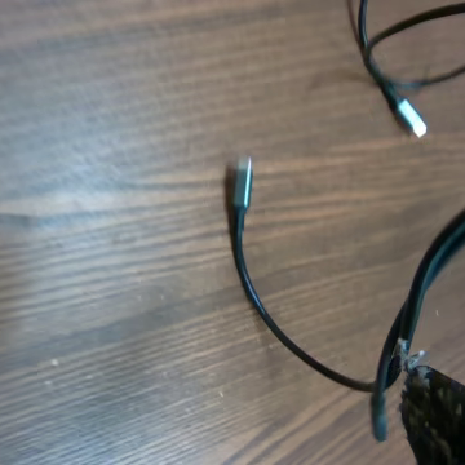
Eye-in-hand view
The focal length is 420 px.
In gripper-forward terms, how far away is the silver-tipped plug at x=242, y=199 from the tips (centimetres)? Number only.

17.0

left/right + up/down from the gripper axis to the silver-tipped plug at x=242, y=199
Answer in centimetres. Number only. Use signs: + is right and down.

(2.4, 2.3)

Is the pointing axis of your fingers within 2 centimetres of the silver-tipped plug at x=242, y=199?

No

